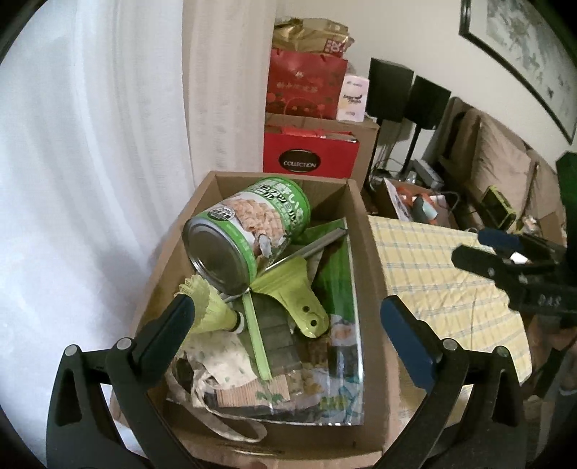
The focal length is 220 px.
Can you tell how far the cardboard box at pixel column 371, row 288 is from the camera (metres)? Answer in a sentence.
Relative to the camera, the cardboard box at pixel column 371, row 288 sits at a depth of 0.206m.
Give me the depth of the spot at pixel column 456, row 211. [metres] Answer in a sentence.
From where the picture was taken, the spot at pixel column 456, row 211 is about 0.736m away.
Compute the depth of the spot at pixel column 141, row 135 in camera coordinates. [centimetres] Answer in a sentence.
The camera is separated from the spot at pixel column 141, row 135 by 20.8cm.
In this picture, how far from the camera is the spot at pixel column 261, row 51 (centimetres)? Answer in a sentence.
The z-distance from the camera to the spot at pixel column 261, row 51 is 30.6cm.
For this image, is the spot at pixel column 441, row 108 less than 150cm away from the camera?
yes
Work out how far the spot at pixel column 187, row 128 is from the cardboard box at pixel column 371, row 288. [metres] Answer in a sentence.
The distance of the spot at pixel column 187, row 128 from the cardboard box at pixel column 371, row 288 is about 0.303m.
